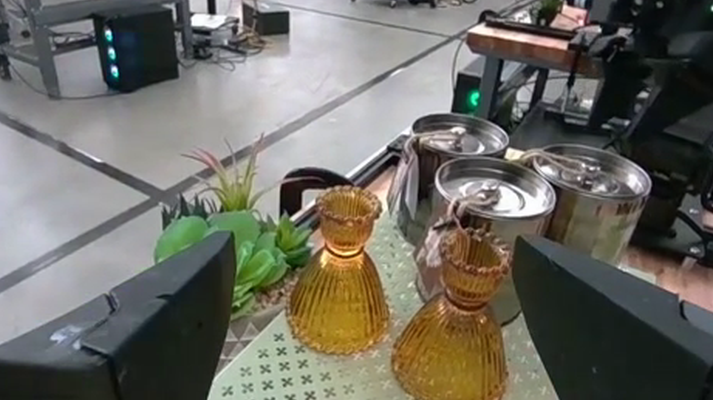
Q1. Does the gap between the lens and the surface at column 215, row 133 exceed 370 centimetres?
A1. no

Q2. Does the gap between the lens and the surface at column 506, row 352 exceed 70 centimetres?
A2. no

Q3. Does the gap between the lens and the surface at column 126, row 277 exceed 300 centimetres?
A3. no

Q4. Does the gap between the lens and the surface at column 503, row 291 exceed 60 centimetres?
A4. no

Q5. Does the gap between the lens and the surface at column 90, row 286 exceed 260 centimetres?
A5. no

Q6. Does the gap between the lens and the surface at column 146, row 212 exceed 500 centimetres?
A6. no

